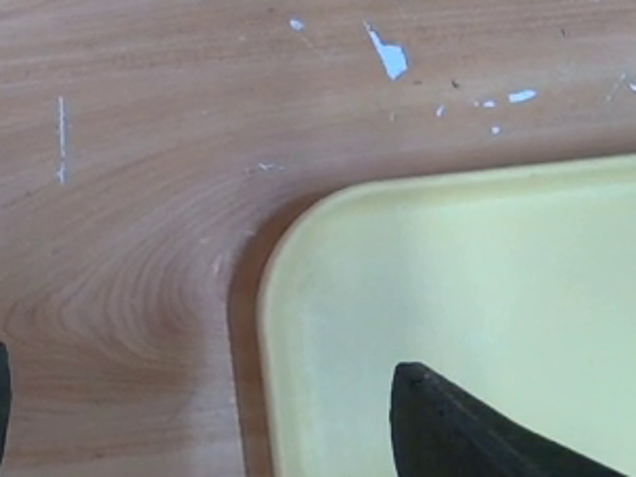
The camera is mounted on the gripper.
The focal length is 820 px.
**Which is the more faraway one, the spot at pixel (603, 442) or the spot at pixel (91, 91)?**
spot at pixel (603, 442)

**Tell me how far into the scene the spot at pixel (580, 212) sits, measured from the camera. (in inches) Digits only.**
9.8

**Camera distance of the spot at pixel (352, 358) in inches? Digits only.**
8.8

**How far does the camera sit from the spot at pixel (620, 348) in inches? Digits only.**
9.9

**Depth reading at the spot at pixel (250, 197) in inches? Digits only.**
8.7

